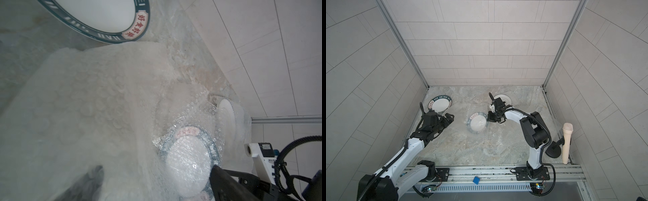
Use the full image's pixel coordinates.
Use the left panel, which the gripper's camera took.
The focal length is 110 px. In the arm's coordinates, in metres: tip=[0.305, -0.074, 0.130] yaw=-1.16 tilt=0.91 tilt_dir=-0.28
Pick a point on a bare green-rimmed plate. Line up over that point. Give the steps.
Bare green-rimmed plate: at (97, 15)
Going straight down, the gripper lands at: (114, 146)
Offset right in the picture ≈ -0.043 m
Offset up in the picture ≈ 0.197 m
Picture right, in the arm's axes = (cos(yaw), sin(yaw)) = (cos(-1.16), sin(-1.16)) = (0.399, -0.917)
Picture up, in the arm's axes = (-sin(yaw), cos(yaw)) = (0.917, 0.399)
Move = offset right × picture right + offset up × picture up = -0.043 × (0.399, -0.917) + 0.197 × (0.917, 0.399) = (0.163, 0.118) m
Goal = tip + move = (0.305, -0.074) + (0.163, 0.118) = (0.468, 0.044) m
Length of the move = √(0.163² + 0.118²) = 0.201 m
Lined up before the move (within 0.02 m)? 0.201 ≥ 0.02, so no
